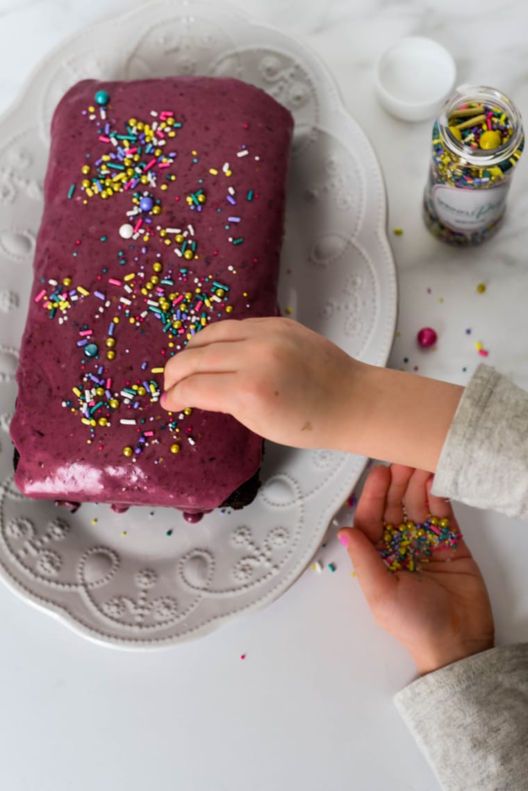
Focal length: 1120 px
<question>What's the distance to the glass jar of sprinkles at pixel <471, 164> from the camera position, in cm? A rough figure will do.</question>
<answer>Roughly 55 centimetres from the viewpoint.</answer>
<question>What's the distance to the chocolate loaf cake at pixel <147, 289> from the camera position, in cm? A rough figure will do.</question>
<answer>Roughly 56 centimetres from the viewpoint.</answer>
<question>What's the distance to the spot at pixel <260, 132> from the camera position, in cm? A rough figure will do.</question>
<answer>Roughly 58 centimetres from the viewpoint.</answer>
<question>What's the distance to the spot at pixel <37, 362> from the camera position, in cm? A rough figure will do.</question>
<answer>Roughly 56 centimetres from the viewpoint.</answer>
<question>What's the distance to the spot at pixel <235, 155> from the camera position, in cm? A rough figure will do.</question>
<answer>Roughly 58 centimetres from the viewpoint.</answer>
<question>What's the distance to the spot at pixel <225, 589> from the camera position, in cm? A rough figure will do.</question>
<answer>Roughly 57 centimetres from the viewpoint.</answer>
